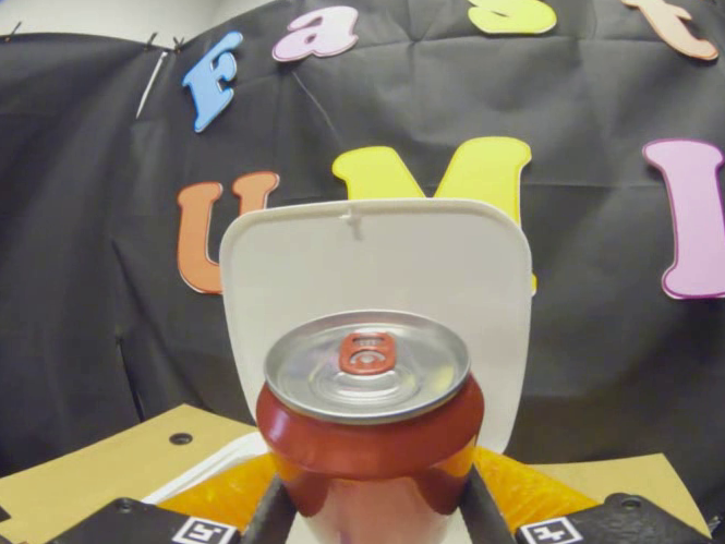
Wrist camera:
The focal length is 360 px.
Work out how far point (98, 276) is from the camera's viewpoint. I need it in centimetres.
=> I'd say 84.2 centimetres.
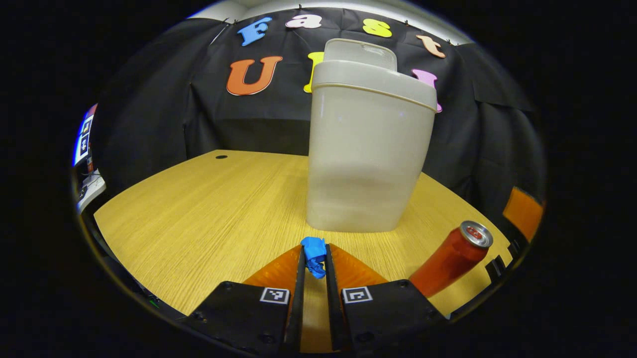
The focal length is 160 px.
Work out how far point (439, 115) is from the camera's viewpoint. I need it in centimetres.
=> I'd say 58.3 centimetres.
